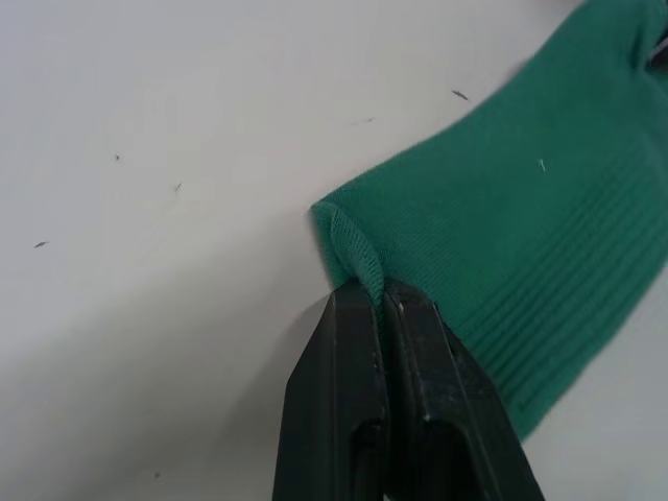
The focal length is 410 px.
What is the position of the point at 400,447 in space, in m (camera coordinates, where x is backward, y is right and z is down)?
(-0.063, 0.010, 0.030)

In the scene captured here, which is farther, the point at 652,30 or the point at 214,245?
the point at 652,30

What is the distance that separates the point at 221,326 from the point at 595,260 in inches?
4.02

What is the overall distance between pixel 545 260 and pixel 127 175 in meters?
0.11

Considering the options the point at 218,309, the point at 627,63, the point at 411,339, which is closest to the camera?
the point at 411,339

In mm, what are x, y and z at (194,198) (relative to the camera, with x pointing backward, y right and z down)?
(-105, -36, -13)

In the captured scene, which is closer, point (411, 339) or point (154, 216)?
point (411, 339)

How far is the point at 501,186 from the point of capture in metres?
0.12

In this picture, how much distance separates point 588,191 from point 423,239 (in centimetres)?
6.2

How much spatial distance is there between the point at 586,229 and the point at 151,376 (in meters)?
0.12

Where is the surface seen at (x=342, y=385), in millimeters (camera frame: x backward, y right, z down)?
(-60, 1, 20)

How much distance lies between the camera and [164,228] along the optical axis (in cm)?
10.1

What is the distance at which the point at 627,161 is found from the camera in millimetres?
134

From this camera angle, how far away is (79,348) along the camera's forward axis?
0.293ft

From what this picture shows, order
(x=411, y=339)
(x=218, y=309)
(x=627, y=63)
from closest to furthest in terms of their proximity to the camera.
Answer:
1. (x=411, y=339)
2. (x=218, y=309)
3. (x=627, y=63)

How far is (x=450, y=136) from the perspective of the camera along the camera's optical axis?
12.3cm

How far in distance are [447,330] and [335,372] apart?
0.073 feet

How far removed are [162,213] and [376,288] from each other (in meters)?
0.06

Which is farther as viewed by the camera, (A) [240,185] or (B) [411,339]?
(A) [240,185]

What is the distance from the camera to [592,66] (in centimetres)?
14.6

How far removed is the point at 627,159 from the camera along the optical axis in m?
0.14

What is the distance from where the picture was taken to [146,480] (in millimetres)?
82

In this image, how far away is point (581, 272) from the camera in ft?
0.36
